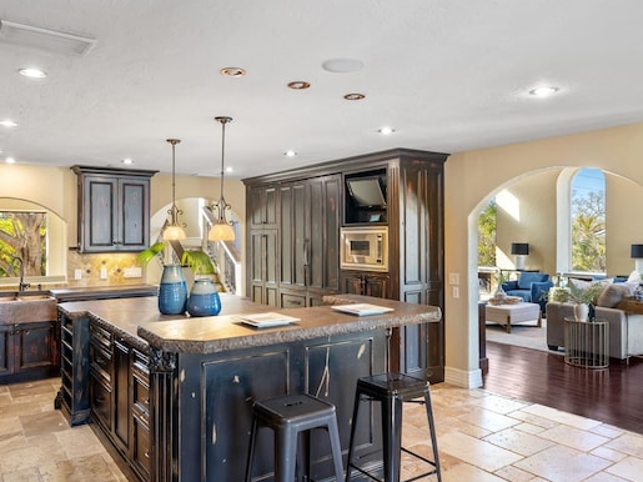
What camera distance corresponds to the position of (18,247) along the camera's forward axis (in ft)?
19.9

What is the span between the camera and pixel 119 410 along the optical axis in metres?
3.45

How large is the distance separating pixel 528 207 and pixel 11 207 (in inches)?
392

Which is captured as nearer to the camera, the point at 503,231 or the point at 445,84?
the point at 445,84

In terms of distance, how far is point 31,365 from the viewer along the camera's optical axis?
5464 mm

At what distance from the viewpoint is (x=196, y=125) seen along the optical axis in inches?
157

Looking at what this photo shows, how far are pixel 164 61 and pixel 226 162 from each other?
345cm

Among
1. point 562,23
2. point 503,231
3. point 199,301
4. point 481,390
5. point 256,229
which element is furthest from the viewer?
point 503,231

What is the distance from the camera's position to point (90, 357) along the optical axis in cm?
410

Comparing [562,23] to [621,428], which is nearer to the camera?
[562,23]

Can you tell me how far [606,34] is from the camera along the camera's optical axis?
7.48 feet

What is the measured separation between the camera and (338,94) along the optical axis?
316 cm

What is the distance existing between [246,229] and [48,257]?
2.69 meters

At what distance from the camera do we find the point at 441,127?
4.14m

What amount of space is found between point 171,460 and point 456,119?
2904mm

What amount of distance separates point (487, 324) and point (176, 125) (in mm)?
6621

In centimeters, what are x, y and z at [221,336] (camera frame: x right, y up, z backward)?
(-47, -45, -244)

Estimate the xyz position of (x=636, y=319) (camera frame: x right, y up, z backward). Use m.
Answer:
(3.83, -0.95, -6.48)

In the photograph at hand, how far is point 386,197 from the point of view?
5393 millimetres

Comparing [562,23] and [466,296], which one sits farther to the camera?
[466,296]

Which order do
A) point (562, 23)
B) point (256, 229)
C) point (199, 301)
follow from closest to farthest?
point (562, 23) → point (199, 301) → point (256, 229)

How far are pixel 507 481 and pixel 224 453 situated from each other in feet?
5.89

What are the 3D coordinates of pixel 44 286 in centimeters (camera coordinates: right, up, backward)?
(-328, -54, -614)
